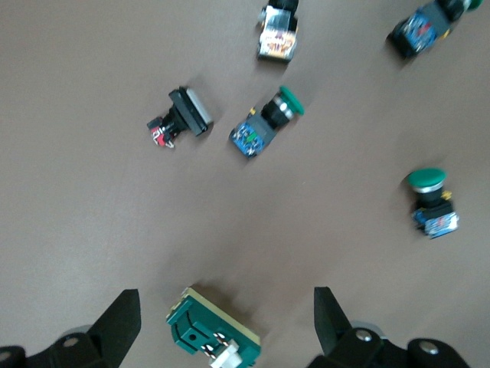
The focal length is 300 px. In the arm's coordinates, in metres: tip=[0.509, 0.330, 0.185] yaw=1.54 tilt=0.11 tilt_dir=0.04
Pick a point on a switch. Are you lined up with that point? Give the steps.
Switch: pixel (213, 334)
Spot straight below the gripper: (234, 199)
Gap right in the picture: about -0.027 m
Gap up in the picture: about -0.153 m
Picture right, in the arm's axes = (cos(yaw), sin(yaw)) = (cos(1.54), sin(1.54)) = (0.031, 1.000)
Picture up, in the arm's axes = (-sin(yaw), cos(yaw)) = (-1.000, 0.031)
Move = gap right * picture right + gap up * picture up = -0.027 * (0.031, 1.000) + (-0.153) * (-1.000, 0.031) = (0.152, -0.032) m
New position = tip + move = (0.509, 0.330) + (0.152, -0.032) = (0.661, 0.298) m
Distance to move = sqrt(0.152^2 + (-0.032)^2) = 0.155 m
Lined up (within 0.02 m)? 0.155 >= 0.02, so no
